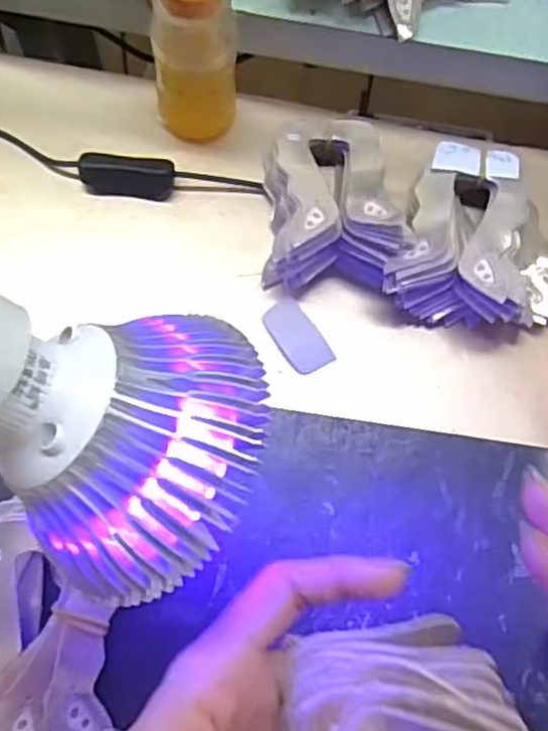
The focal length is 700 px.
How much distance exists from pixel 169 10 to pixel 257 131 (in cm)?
11.3

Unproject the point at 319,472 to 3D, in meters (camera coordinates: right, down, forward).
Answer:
(0.024, 0.057, 0.377)

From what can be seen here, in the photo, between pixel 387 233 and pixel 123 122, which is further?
pixel 123 122

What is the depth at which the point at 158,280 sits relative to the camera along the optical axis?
0.43 metres

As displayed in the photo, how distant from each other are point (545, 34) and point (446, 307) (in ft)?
0.70

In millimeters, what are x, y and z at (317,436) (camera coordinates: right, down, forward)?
(23, 39, 384)

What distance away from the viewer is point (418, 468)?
1.259 feet

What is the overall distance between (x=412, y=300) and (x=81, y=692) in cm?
27.3

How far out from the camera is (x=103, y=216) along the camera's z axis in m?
0.44

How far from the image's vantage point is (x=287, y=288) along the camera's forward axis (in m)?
0.43

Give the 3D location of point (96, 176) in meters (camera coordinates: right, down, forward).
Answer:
(-0.115, -0.122, 0.443)

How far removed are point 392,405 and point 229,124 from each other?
21.3 cm

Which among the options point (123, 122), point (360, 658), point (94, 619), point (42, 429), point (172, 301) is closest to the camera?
point (42, 429)

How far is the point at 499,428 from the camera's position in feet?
1.38

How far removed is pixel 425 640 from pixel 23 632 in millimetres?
195

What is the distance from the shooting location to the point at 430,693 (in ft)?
0.68

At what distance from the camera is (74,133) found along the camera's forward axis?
46.4cm

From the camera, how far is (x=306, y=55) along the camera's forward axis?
51.2 centimetres

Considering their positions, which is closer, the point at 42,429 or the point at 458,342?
the point at 42,429

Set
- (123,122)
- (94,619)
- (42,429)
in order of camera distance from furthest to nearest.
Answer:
(123,122) → (94,619) → (42,429)

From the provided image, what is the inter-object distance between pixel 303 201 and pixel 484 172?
12.1 centimetres

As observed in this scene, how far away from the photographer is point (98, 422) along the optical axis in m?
0.18

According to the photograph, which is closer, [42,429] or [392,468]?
[42,429]
